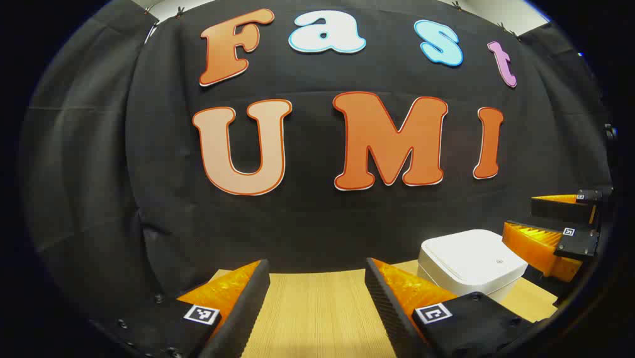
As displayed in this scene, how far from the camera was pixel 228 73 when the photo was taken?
1.772 feet

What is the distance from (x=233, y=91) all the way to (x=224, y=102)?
5.1 centimetres

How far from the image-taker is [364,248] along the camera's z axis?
0.69m

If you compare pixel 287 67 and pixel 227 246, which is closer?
pixel 287 67

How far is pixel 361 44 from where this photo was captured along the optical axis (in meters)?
0.55

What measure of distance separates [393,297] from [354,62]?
2.298 feet

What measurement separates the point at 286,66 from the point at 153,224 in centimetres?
72.6

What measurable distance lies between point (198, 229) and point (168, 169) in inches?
10.45

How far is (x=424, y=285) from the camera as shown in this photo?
9.4cm

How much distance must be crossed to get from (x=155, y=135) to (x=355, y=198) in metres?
0.70

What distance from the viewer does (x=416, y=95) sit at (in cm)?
56.7

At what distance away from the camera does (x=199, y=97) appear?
1.779ft

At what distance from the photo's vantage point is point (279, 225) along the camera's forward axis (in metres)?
0.67

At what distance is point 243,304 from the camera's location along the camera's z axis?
0.269 ft

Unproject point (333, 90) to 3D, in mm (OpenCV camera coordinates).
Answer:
(51, -306, 561)

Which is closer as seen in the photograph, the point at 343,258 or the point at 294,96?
the point at 294,96

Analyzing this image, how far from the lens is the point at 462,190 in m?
0.60

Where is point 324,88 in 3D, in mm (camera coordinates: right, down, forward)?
(22, -312, 559)

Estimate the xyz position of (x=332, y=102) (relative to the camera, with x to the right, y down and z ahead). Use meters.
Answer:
(0.046, -0.261, 0.567)

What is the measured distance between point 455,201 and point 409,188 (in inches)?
7.89

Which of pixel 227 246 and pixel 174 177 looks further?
pixel 227 246
